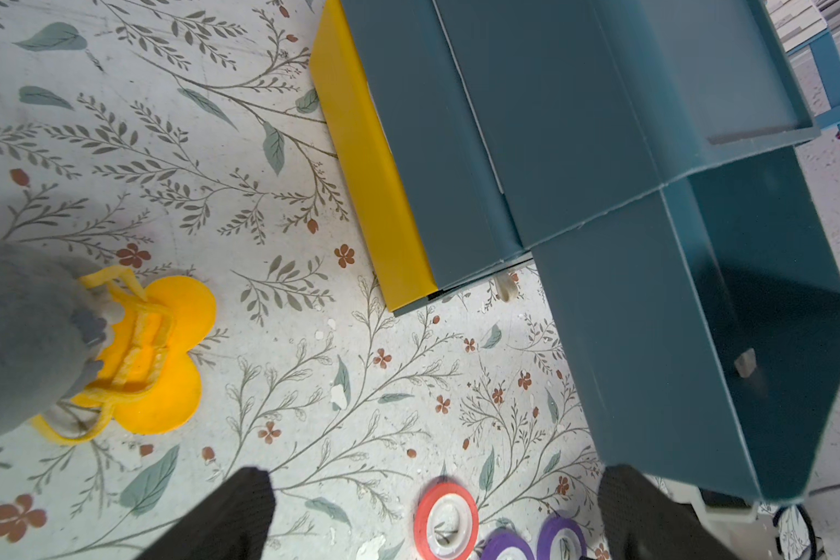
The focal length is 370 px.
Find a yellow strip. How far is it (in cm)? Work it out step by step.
Location: (367, 162)
Endpoints: (320, 24), (413, 301)
Apparent size = sqrt((413 - 320)**2 + (301 - 24)**2) = 292 px
Physical size ~ 19.4 cm
Depth = focal length * physical size / apparent size = 370 * 19.4 / 292 = 24.6 cm
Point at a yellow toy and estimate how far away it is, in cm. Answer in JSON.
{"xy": [144, 391], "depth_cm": 19.4}
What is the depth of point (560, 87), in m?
0.13
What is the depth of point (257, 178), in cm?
26.4
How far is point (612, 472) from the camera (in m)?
0.09
